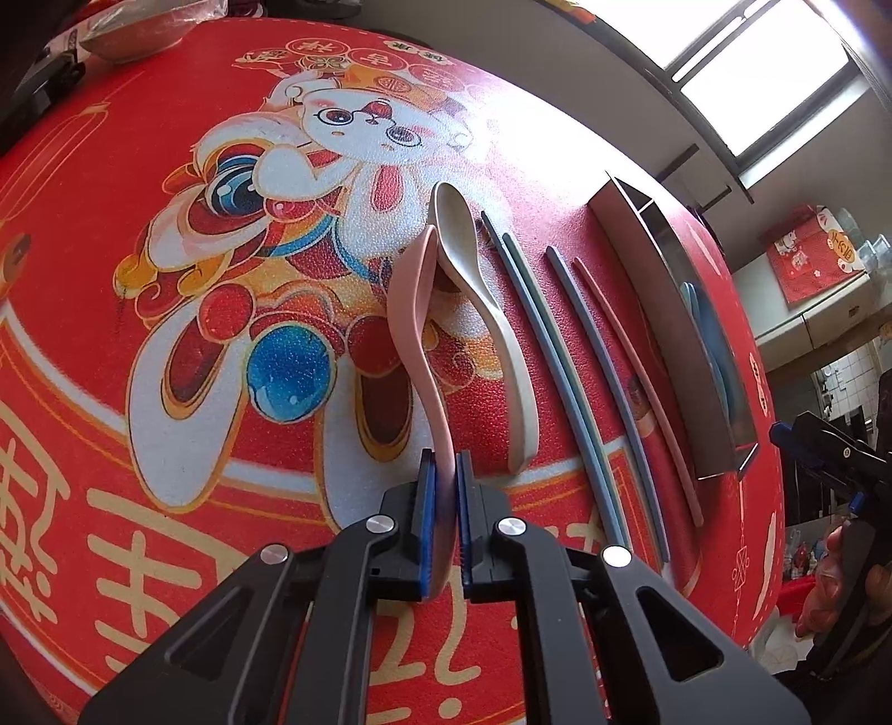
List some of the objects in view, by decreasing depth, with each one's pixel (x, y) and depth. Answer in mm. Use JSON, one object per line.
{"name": "pink chopstick", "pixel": [687, 483], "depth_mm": 192}
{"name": "blue chopstick", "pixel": [556, 353], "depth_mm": 174}
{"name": "beige spoon", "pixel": [449, 211], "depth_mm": 161}

